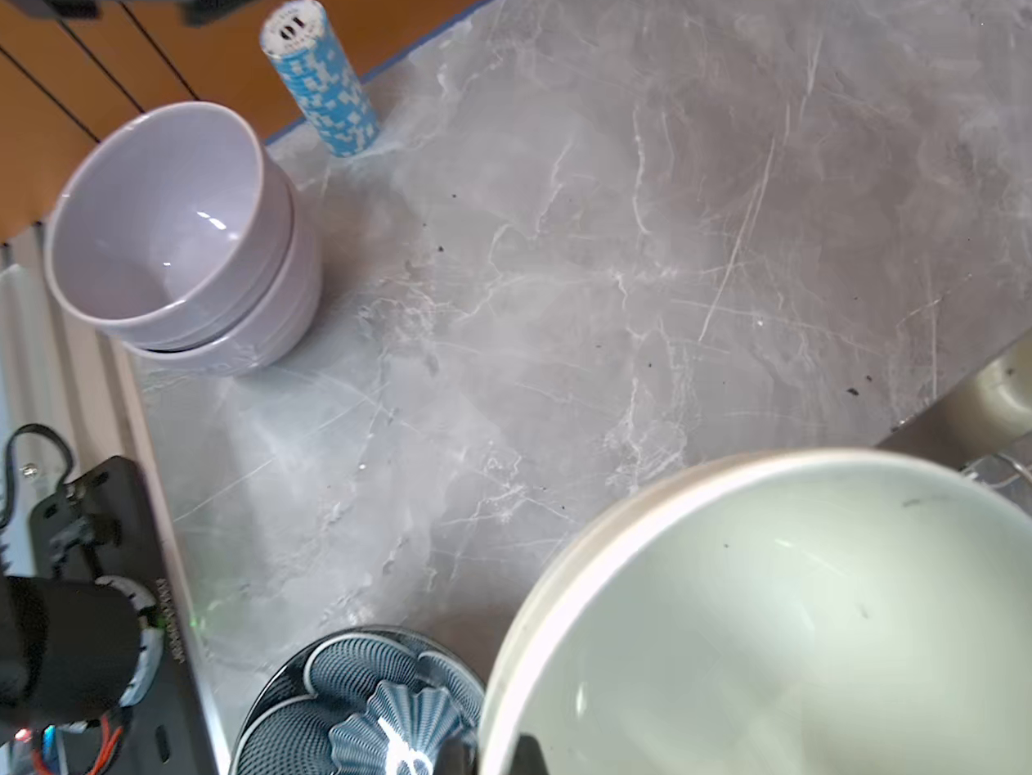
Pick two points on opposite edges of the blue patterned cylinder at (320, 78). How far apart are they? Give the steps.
Actual span ≈ 3.7 cm
Edges: (291, 93), (349, 64)
Span in pixels = √((349 − 291)² + (93 − 64)²) = 65 px
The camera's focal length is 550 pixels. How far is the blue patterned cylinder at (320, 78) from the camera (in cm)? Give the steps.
Distance from the camera = focal length × actual span ÷ span in pixels = 550 × 3.7 ÷ 65 = 31.3 cm
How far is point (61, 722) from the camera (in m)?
0.246
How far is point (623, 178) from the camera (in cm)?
31.0
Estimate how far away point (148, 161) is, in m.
0.277
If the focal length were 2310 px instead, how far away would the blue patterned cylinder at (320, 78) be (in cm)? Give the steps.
Distance from the camera = focal length × actual span ÷ span in pixels = 2310 × 3.7 ÷ 65 = 131.5 cm
